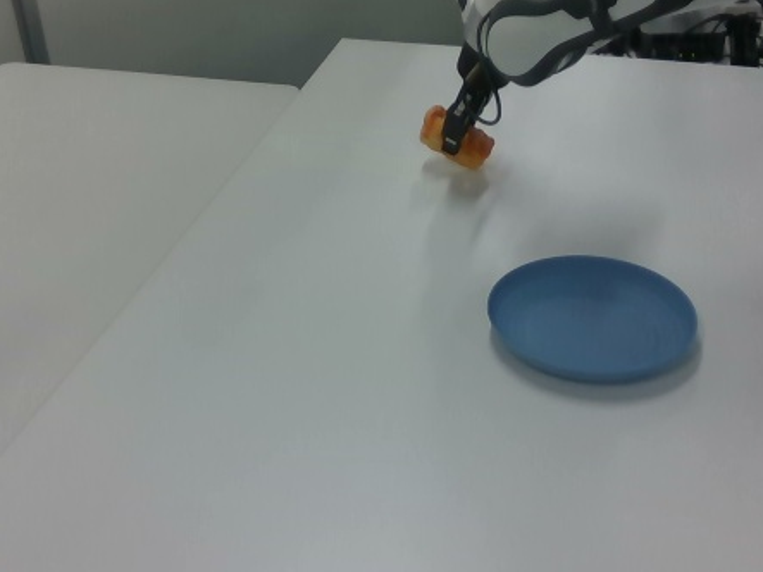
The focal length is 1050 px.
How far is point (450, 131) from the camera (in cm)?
142.4
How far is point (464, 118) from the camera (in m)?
1.378
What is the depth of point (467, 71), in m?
1.364
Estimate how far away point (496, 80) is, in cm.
135.8
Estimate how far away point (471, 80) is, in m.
1.368
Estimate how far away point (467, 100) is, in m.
1.386
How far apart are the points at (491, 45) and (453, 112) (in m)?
0.194
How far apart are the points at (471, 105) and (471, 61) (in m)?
0.065
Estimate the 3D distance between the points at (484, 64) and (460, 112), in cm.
6.9
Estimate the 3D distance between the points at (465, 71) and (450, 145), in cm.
12.4
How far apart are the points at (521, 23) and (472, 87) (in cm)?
22.2
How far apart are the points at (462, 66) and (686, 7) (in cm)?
36.6
